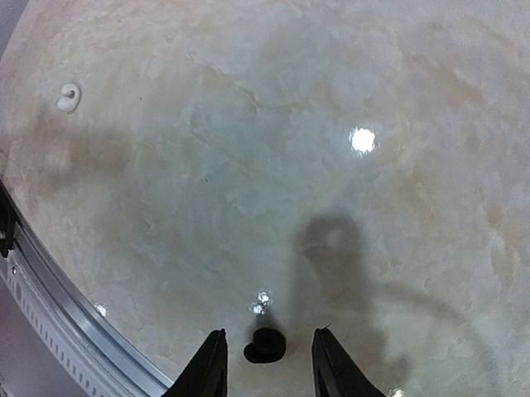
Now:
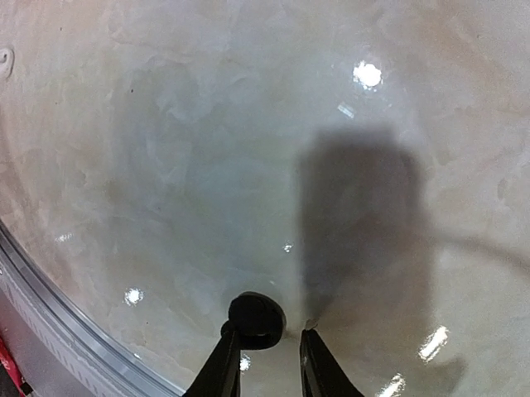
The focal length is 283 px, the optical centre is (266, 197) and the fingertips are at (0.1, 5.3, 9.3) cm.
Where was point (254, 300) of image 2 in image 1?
[269, 331]
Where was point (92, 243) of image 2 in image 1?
[142, 275]
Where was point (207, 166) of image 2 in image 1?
[255, 245]
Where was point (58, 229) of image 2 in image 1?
[107, 256]
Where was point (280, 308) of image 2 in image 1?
[285, 338]
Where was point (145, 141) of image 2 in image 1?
[211, 218]
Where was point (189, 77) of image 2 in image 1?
[253, 186]
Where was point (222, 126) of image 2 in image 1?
[270, 224]
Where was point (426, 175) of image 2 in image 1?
[383, 271]
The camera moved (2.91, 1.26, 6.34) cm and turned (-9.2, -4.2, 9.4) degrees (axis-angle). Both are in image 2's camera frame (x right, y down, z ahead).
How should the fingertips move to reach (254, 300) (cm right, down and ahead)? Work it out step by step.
In image 1: (269, 331)
Lens distortion: too large to triangulate
Depth ≈ 10.0 cm
Right of the camera ≈ -0.4 cm
Down from the camera ≈ 3.8 cm
Offset = (right, down, depth) − fingertips = (-0.4, 3.8, 10.0) − (0.1, 5.3, 9.3) = (-0.5, -1.5, 0.7) cm
Would closing now pinch that exact spot? maybe
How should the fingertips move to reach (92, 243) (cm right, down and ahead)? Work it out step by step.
In image 1: (142, 275)
Lens distortion: too large to triangulate
Depth ≈ 13.4 cm
Right of the camera ≈ -9.6 cm
Down from the camera ≈ 2.5 cm
Offset = (right, down, depth) − fingertips = (-9.6, 2.5, 13.4) − (0.1, 5.3, 9.3) = (-9.7, -2.8, 4.1) cm
Would closing now pinch that exact spot? no
